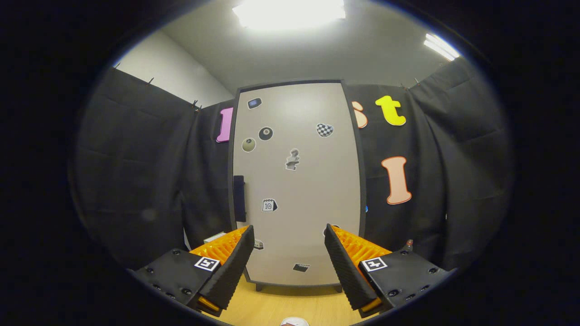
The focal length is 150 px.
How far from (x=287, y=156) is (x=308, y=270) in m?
0.396

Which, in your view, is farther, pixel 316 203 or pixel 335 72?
pixel 335 72

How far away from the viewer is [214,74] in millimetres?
1843

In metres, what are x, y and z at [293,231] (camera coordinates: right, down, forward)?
(-0.001, 0.192, 0.365)

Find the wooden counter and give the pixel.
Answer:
[281,307]

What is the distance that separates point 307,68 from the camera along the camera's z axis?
1.800m

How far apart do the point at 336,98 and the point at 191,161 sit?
112.2 centimetres

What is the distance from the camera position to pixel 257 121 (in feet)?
1.362

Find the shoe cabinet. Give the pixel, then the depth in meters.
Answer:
(297, 181), 0.380 meters

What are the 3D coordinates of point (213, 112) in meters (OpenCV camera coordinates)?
(-0.693, -0.559, 1.060)

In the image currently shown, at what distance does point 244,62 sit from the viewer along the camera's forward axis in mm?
1663

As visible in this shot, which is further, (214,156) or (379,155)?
(214,156)

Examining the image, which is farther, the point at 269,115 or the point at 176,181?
the point at 176,181

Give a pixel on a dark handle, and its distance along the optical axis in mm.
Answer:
(239, 198), 361 mm

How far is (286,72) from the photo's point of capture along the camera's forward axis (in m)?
1.926

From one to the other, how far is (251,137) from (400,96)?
3.677ft

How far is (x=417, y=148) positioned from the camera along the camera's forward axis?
27.47 inches

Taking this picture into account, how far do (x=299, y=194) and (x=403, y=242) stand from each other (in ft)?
2.883

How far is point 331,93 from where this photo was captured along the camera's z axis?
0.400 meters

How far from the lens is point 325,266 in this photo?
13.34 inches
